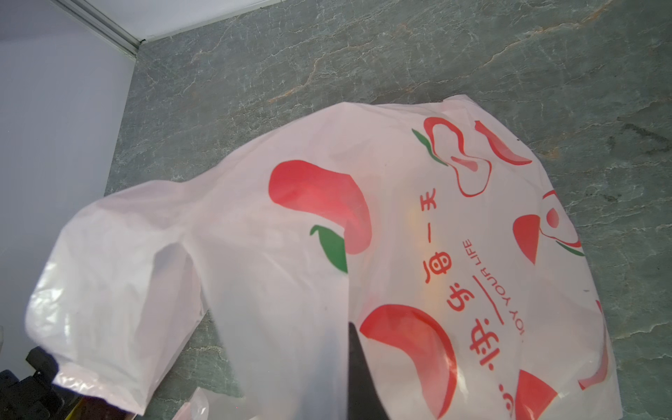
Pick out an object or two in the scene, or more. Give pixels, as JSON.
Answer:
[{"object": "pale pink plastic bag", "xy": [291, 254]}]

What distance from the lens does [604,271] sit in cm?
23.2

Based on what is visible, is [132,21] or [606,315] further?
[132,21]

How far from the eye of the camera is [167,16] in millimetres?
528

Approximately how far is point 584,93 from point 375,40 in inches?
10.55

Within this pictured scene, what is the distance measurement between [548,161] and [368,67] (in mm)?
259

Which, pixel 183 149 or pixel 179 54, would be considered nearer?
pixel 183 149

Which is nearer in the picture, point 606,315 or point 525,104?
point 606,315

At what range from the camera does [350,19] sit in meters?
0.384

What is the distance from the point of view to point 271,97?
1.339 ft

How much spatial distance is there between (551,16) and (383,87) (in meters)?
0.211

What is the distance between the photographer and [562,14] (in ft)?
0.935

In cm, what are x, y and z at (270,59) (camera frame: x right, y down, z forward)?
(-12.4, -24.2, 42.5)

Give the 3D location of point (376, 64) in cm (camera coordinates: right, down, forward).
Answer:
(5.5, -19.5, 35.4)

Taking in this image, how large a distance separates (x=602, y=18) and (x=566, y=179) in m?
0.186

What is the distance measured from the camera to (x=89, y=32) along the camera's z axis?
54.2 cm

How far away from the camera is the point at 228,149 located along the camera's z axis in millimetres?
419

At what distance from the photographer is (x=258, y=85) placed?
42.3cm
